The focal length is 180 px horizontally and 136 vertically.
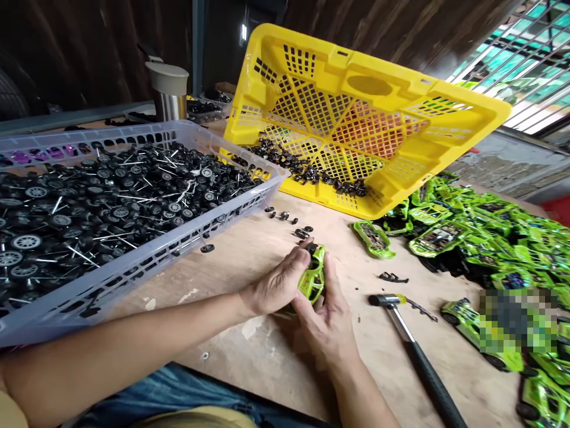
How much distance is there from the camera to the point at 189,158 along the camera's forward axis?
0.358 meters

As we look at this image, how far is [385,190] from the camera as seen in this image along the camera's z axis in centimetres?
51.9

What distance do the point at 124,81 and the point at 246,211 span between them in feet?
5.320

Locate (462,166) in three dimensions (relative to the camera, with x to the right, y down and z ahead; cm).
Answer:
(168.8, -60.8, 199.0)

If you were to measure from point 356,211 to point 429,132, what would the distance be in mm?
298

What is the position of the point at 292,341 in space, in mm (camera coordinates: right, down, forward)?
(8, 238, 268)

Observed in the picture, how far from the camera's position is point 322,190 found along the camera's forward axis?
0.548 metres

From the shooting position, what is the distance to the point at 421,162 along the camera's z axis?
1.523 feet

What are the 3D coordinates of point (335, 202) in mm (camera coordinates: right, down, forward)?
(137, -45, 538)

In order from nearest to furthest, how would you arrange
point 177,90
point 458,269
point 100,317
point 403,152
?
point 100,317 < point 177,90 < point 458,269 < point 403,152

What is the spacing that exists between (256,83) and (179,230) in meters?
0.419

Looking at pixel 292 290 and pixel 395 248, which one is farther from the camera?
pixel 395 248

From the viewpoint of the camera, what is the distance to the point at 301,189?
52.6cm

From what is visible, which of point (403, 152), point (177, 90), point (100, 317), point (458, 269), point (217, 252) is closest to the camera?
point (100, 317)

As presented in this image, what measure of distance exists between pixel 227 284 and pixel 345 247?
0.279 metres

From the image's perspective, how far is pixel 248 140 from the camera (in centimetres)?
54.9

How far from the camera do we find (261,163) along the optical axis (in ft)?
1.186

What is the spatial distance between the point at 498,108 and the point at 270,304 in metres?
0.531

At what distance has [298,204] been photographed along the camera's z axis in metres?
0.495

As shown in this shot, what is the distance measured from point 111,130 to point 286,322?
49.2cm

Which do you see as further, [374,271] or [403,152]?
[403,152]

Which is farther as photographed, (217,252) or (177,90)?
(177,90)

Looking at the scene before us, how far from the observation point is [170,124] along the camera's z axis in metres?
0.346
